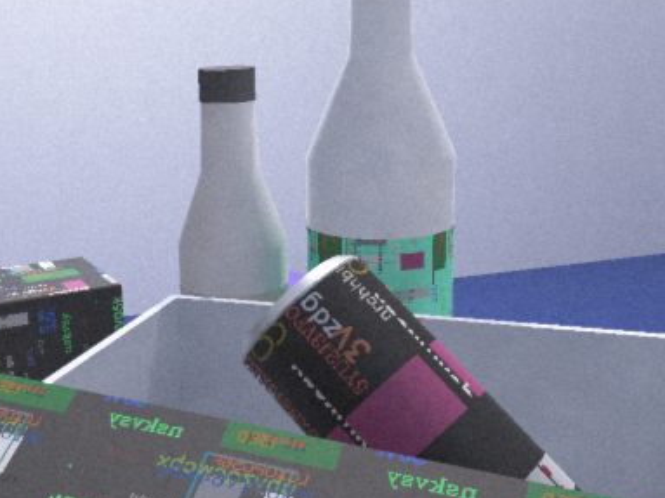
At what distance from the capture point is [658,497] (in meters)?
0.47

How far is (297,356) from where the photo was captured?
31.8 cm

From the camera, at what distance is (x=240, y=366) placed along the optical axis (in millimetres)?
513

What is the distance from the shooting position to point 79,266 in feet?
1.85

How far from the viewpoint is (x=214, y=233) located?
0.53m

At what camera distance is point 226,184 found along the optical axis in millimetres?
531

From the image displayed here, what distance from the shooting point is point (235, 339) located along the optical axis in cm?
51.0

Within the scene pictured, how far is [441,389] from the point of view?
0.32m
